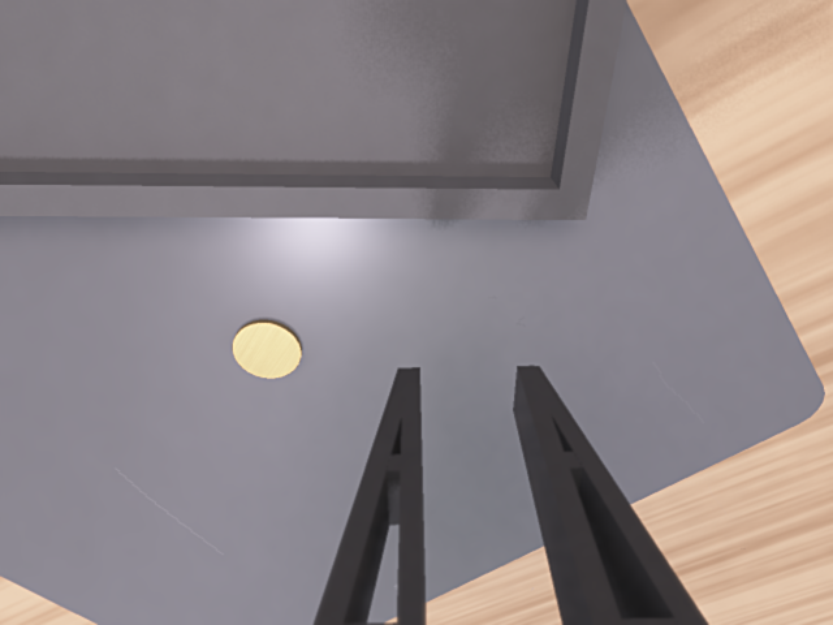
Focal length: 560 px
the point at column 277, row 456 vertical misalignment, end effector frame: 2.8 in down
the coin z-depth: 6.7 in
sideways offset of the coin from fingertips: 2.2 in left
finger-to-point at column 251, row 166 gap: 3.1 in
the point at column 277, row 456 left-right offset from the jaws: 2.3 in left
